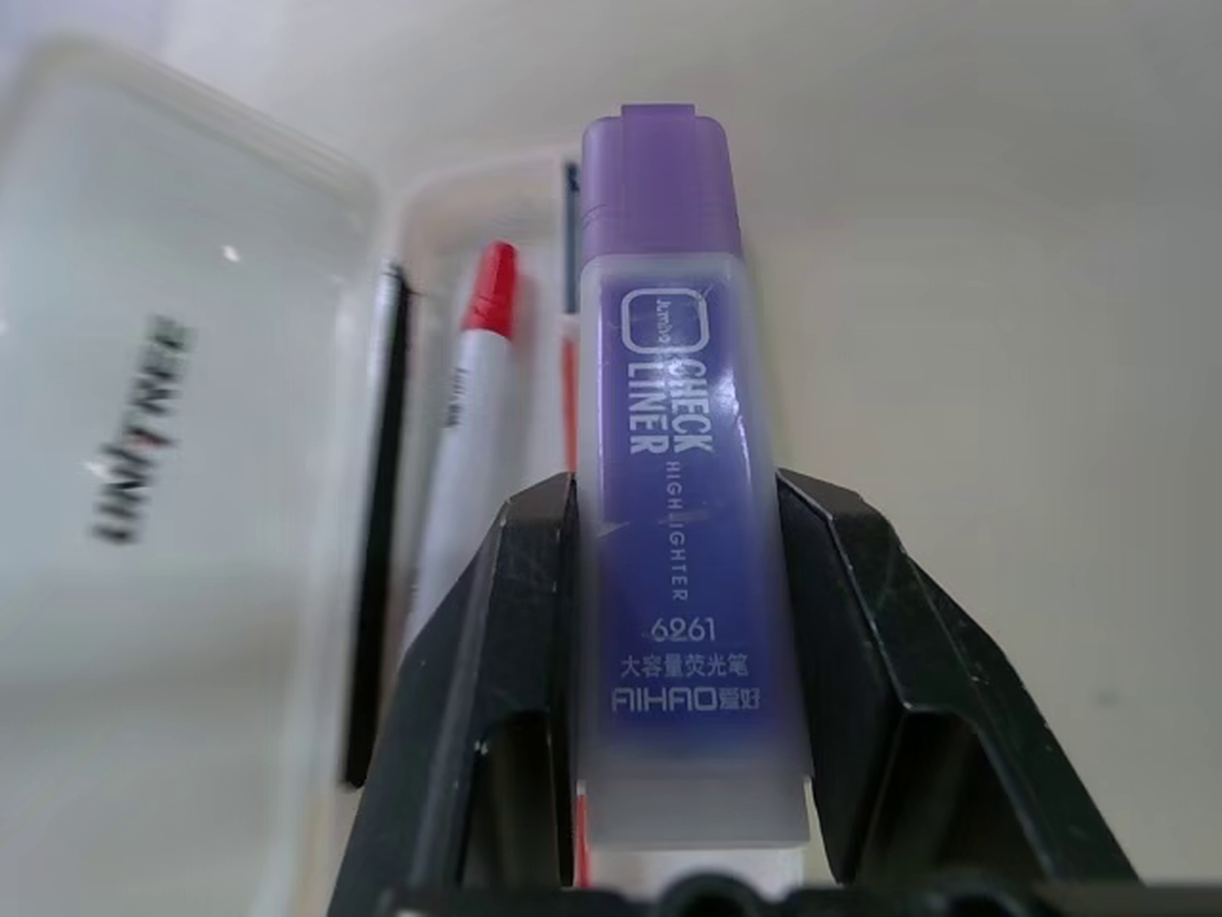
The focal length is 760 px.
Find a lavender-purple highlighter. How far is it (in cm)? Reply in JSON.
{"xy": [669, 495], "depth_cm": 8.5}
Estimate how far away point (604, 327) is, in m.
0.097
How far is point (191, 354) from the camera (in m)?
0.168
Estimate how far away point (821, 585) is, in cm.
7.5
